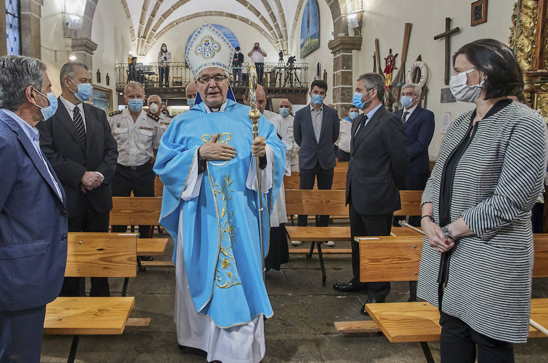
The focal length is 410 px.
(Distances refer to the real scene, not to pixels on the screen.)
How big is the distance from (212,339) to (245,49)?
20489 mm

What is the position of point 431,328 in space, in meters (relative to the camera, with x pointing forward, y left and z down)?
(2.29, -0.80, 0.76)

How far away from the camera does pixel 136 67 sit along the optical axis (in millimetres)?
15636

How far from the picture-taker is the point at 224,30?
21.2 meters

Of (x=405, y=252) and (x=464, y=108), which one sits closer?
(x=405, y=252)

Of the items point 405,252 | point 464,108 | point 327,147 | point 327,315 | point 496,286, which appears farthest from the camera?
point 464,108

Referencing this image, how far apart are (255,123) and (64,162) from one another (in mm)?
1465

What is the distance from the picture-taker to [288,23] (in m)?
17.4

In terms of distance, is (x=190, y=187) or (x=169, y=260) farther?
(x=169, y=260)

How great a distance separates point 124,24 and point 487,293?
656 inches

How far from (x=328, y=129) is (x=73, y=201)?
122 inches

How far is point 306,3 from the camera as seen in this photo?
588 inches

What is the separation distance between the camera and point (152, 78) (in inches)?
692

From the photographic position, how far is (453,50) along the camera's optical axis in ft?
21.3

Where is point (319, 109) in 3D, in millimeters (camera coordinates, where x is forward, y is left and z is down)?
(5220, -558, -915)

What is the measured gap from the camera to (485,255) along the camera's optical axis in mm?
1716

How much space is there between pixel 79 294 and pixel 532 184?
278cm

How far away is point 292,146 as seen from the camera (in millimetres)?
5654

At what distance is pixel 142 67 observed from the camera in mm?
16648

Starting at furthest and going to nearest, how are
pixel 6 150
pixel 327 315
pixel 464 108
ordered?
pixel 464 108, pixel 327 315, pixel 6 150

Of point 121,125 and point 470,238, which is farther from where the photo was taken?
point 121,125

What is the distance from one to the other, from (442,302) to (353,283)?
184 cm

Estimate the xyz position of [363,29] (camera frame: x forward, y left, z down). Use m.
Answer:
(10.00, -2.13, -3.70)
